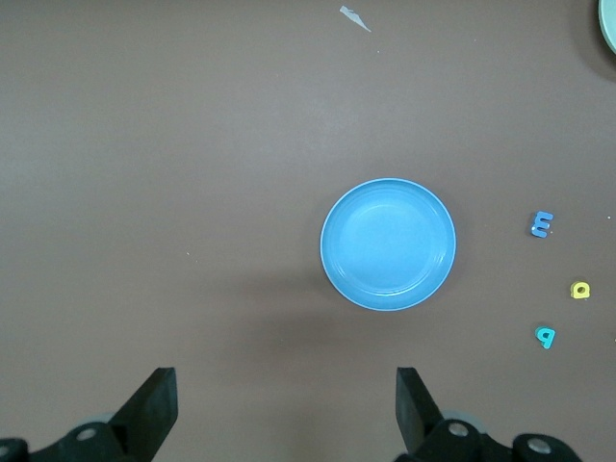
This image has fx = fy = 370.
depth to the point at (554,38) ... 0.53 meters
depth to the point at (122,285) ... 0.60 meters
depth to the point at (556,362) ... 0.58 meters
